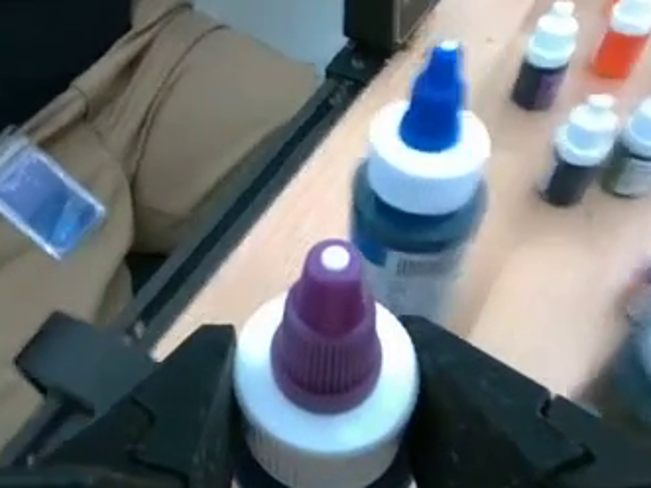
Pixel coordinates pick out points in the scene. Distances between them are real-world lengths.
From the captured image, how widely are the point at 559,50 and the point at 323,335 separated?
235mm

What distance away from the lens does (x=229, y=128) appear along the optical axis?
1.986 ft

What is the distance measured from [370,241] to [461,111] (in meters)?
0.041

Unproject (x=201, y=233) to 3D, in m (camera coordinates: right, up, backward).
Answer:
(-0.050, 0.004, -0.255)

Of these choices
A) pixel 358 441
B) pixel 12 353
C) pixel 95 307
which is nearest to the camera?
pixel 358 441

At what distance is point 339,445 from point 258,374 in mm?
15

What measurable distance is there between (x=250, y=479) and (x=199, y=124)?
1.777ft

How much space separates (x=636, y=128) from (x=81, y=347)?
216mm

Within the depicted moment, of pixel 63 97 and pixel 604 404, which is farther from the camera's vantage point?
pixel 63 97

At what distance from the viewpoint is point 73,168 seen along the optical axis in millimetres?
555

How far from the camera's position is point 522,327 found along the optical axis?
23.4 cm

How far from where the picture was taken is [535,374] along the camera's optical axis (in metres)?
0.224

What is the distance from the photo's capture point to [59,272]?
507mm

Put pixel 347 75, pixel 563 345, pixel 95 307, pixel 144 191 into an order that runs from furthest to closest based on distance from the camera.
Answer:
pixel 144 191 → pixel 95 307 → pixel 347 75 → pixel 563 345

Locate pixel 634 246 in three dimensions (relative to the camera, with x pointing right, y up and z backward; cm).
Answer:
(11.6, -0.1, -25.6)

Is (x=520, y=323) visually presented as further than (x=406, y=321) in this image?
Yes

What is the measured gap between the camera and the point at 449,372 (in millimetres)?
82

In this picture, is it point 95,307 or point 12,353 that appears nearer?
point 12,353

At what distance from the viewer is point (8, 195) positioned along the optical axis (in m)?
0.519

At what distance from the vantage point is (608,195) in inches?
10.64

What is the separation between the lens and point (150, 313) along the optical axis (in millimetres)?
235

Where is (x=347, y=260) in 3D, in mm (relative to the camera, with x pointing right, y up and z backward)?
(2, -2, -79)

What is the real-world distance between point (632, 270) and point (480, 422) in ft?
0.661
